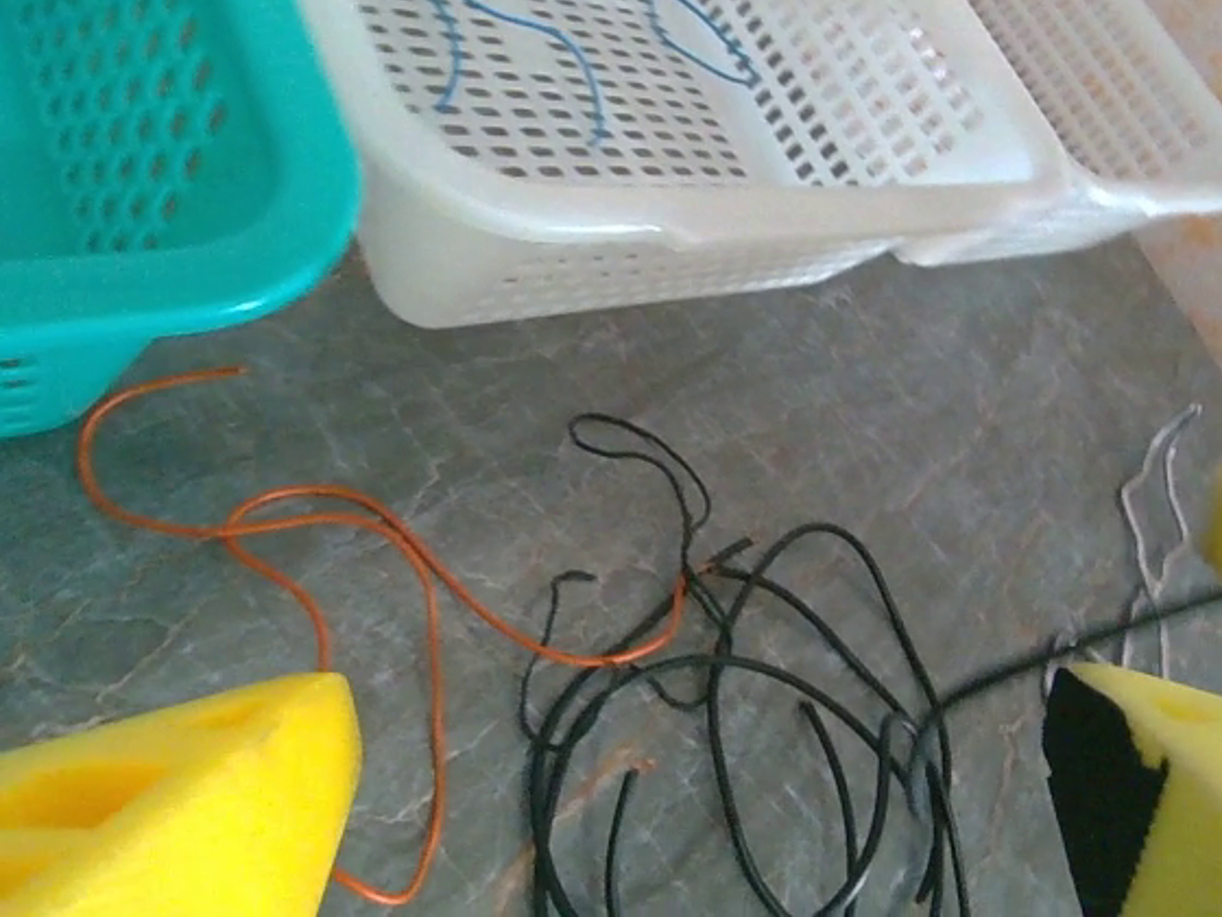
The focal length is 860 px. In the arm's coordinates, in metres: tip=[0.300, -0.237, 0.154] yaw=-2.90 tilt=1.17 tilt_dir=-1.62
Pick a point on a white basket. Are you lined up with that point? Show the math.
White basket: pixel (987, 99)
Going straight down, the gripper lands at: (362, 864)
Gap right in the image ≈ 0.149 m
Gap up in the image ≈ 0.257 m
Image right, in the arm's axes = (cos(yaw), sin(yaw)) = (cos(-2.90), sin(-2.90)) = (-0.971, -0.239)
Image up, in the arm's axes = (-sin(yaw), cos(yaw)) = (0.239, -0.971)
Move = gap right * image right + gap up * image up = 0.149 * (-0.971, -0.239) + 0.257 * (0.239, -0.971) = (-0.083, -0.285) m
Target = tip + move = (0.300, -0.237) + (-0.083, -0.285) = (0.217, -0.522) m
Distance to move = sqrt((-0.083)^2 + (-0.285)^2) = 0.297 m
Lined up (within 0.02 m)? 0.297 >= 0.02, so no
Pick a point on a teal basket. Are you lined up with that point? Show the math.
Teal basket: pixel (182, 173)
Going straight down, the gripper lands at: (362, 864)
Gap right in the image ≈ -0.080 m
Gap up in the image ≈ 0.109 m
Image right, in the arm's axes = (cos(yaw), sin(yaw)) = (cos(-2.90), sin(-2.90)) = (-0.971, -0.239)
Image up, in the arm's axes = (-sin(yaw), cos(yaw)) = (0.239, -0.971)
Move = gap right * image right + gap up * image up = -0.080 * (-0.971, -0.239) + 0.109 * (0.239, -0.971) = (0.104, -0.087) m
Target = tip + move = (0.300, -0.237) + (0.104, -0.087) = (0.404, -0.324) m
Distance to move = sqrt(0.104^2 + (-0.087)^2) = 0.136 m
Lined up (within 0.02 m)? 0.136 >= 0.02, so no
